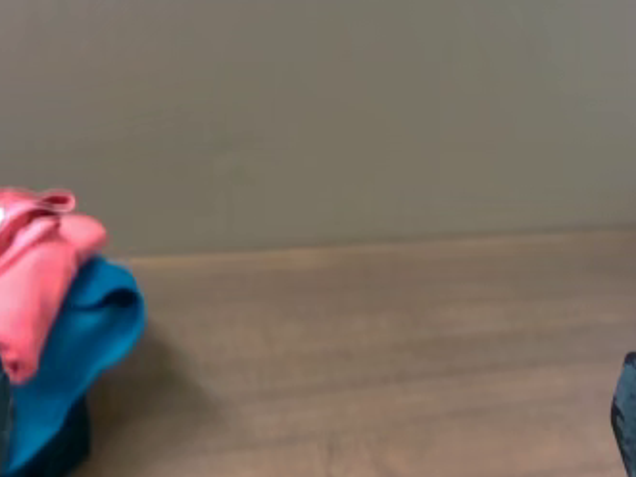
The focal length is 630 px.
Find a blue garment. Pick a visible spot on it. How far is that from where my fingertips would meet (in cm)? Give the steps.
Where the fingertips would meet: pixel (312, 383), depth ≈ 9.5 cm
Blue garment: pixel (100, 322), depth ≈ 36.9 cm
Ahead = object depth − fingertip depth = 36.9 − 9.5 = 27.4 cm
Right of the fingertips ≈ -12.8 cm
Down from the fingertips ≈ 6.1 cm
Distance = √(ahead² + right² + down²) = √(27.4² + (-12.8)² + 6.1²) = 30.9 cm
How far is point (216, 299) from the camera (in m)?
0.569
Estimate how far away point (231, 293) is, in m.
0.577
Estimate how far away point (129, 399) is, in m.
0.437
